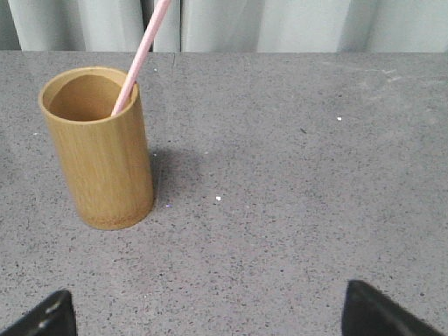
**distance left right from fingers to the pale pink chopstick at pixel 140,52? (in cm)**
5.7 cm left

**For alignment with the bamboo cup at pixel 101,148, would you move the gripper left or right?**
Left

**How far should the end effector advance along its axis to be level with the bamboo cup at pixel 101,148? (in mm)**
226 mm

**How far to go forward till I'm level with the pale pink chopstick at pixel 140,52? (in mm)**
261 mm

